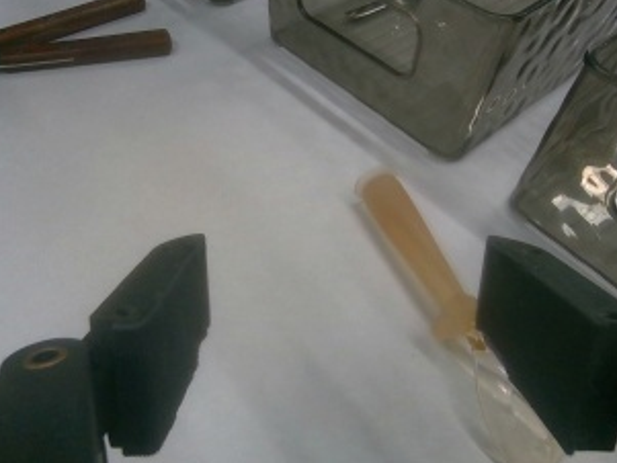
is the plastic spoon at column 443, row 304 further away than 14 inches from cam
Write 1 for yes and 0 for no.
0
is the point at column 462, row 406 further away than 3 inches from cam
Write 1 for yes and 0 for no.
1
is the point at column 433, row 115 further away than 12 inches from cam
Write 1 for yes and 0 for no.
0
